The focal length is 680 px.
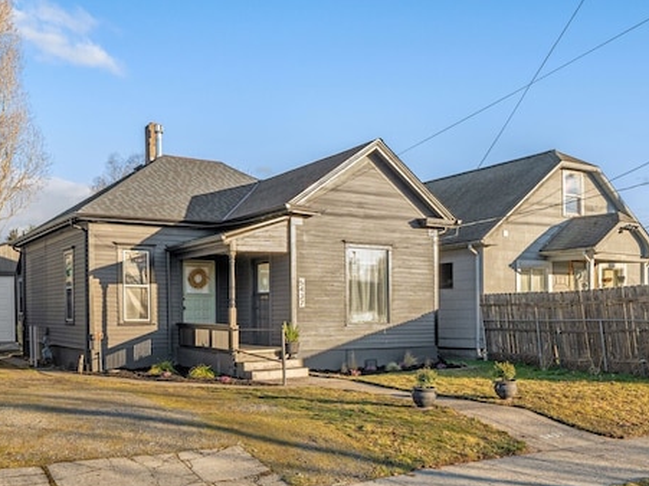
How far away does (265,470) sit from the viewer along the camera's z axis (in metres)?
7.26

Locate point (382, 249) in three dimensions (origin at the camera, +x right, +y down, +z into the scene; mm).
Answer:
(1477, 170, 17531)

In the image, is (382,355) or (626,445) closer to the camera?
(626,445)

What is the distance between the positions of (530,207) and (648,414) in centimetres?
1174

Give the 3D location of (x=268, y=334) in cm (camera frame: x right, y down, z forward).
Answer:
(-141, 229, 1692)

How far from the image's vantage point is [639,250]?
893 inches

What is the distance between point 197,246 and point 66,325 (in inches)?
189

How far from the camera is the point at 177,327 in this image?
1688 centimetres

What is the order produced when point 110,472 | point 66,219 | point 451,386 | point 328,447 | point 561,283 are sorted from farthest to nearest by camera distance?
point 561,283 > point 66,219 > point 451,386 > point 328,447 > point 110,472

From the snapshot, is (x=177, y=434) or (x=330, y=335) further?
(x=330, y=335)

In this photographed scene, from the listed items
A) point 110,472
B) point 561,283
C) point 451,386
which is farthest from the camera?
point 561,283

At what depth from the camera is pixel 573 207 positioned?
76.4ft

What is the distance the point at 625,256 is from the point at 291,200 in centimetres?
1231

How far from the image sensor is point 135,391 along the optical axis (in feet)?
38.9

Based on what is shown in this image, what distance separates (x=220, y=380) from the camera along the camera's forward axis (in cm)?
1406

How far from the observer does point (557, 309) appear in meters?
16.3

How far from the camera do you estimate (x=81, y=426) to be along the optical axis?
857 cm

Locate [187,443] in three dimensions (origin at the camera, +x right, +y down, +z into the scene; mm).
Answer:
(-1639, 2407, 8051)

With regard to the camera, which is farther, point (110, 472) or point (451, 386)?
point (451, 386)

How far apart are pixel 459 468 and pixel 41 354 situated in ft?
50.4

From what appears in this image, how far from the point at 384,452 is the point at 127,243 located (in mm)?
10264

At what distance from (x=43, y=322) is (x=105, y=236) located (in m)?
5.72

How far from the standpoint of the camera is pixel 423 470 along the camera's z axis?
7.64 metres
